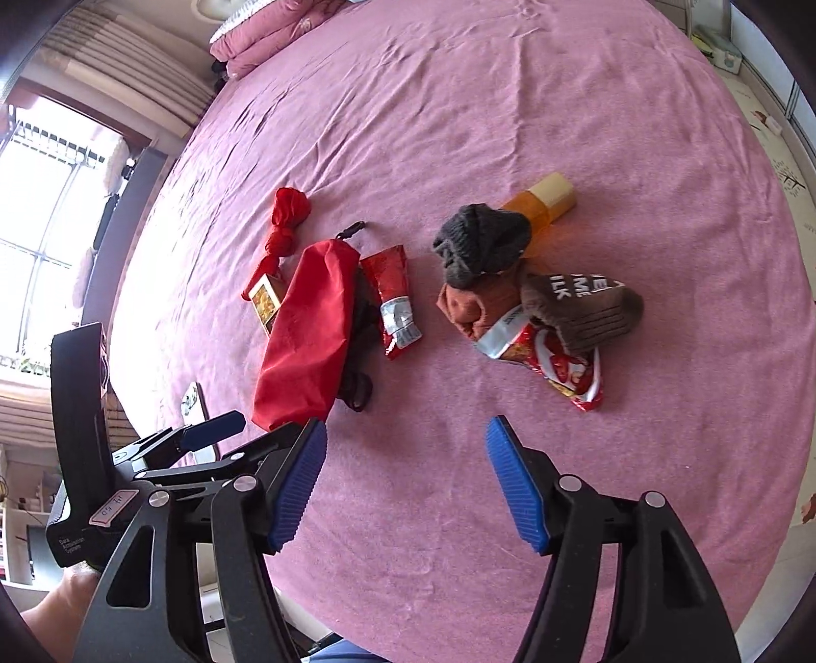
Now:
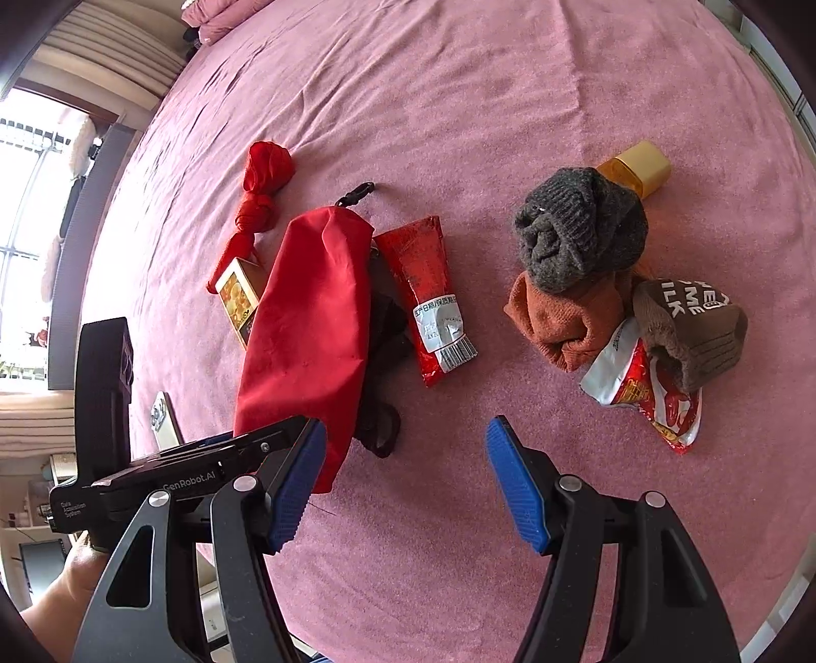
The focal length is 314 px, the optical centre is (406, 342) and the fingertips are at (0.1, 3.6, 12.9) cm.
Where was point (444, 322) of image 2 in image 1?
[399, 314]
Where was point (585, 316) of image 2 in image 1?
[479, 301]
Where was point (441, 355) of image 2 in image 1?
[396, 336]
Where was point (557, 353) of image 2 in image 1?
[470, 330]
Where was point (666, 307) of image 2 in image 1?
[546, 291]
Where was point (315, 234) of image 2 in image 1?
[321, 258]
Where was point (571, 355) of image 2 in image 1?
[478, 331]
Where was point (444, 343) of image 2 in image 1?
[398, 327]
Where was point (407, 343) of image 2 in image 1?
[378, 331]
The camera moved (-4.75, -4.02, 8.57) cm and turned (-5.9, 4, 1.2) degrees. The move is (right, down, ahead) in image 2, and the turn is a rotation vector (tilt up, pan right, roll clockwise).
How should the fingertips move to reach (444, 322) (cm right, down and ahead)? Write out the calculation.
Match in image 1: (399, 314)
Lens distortion: small
Without the rotation = (399, 314) rotated by (5.9, -4, -1.2) degrees = (376, 281)
Parallax in x = 376 - 444 = -68 px
Pixels from centre = 376 - 406 = -30 px
Depth = (focal length × move right - pixels from centre × move ahead) / parallax = (314 × (-4.75) - (-30) × 8.57) / (-68) = (-1491.5 - (-257.1)) / (-68) = -1234.4 / (-68) = 18.2 cm
Right of the camera = (x - centre x) × depth / focal length = (444 - 406) × 18.2 / 314 = 2.2 cm
Down from the camera = (y - centre y) × depth / focal length = (322 - 342) × 18.2 / 314 = -1.2 cm
From the fingertips = (right, down, depth) - fingertips = (2.2, -1.2, 18.2) - (0.1, 3.6, 12.9) = (2.1, -4.8, 5.3) cm
Is that point where the fingertips would close? no
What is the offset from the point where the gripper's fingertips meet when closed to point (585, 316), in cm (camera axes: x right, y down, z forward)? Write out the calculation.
Match in image 1: (479, 301)
Lens distortion: too large to triangulate
Depth ≈ 12.8 cm
Right of the camera ≈ 8.3 cm
Down from the camera ≈ -1.2 cm
From the fingertips = (right, down, depth) - fingertips = (8.3, -1.2, 12.8) - (0.1, 3.6, 12.9) = (8.2, -4.8, -0.1) cm
Is that point where the fingertips would close? no
